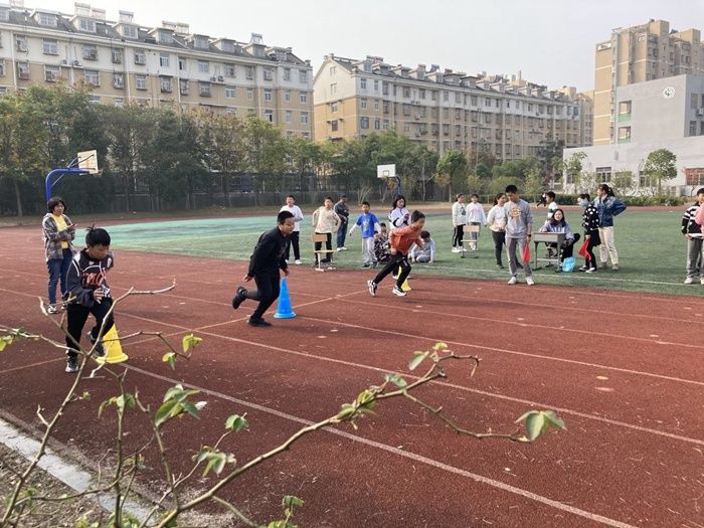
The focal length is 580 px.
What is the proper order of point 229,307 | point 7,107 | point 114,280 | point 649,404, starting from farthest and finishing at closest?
point 7,107 > point 114,280 > point 229,307 > point 649,404

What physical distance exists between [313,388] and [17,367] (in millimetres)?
3293

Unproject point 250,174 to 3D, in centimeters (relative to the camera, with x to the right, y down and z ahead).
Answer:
(-952, -843, 5434)

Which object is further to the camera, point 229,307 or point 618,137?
point 618,137

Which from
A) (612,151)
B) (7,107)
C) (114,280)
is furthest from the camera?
(612,151)

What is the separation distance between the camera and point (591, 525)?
10.2 ft

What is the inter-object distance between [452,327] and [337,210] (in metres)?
10.8

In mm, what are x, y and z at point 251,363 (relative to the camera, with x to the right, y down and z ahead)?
(-1067, 1062, 6152)

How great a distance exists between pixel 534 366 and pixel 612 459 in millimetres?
2053

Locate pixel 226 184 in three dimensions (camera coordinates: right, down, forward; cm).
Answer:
(-1144, -726, 5272)

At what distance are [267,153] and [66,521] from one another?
168 feet

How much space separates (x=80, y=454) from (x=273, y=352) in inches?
107

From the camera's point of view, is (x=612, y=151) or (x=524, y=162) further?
(x=524, y=162)

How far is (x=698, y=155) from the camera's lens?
52438 mm

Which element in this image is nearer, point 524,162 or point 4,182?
point 4,182

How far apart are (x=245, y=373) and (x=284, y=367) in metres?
0.40

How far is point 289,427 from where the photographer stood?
14.6 feet

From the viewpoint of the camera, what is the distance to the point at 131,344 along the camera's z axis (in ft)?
23.0

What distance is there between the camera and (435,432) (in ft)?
14.1

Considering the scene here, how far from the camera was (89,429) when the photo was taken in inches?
177

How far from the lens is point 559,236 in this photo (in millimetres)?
12297

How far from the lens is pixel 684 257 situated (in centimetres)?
1379

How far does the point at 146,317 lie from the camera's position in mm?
8680
